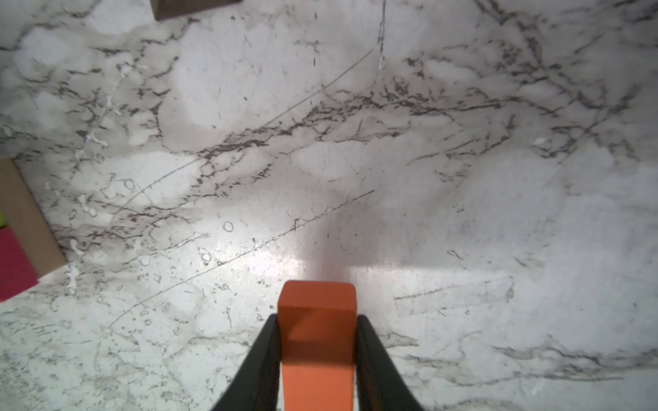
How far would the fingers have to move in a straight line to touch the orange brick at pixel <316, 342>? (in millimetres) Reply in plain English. The distance from the fingertips to the orange brick at pixel <316, 342> is 10 millimetres.
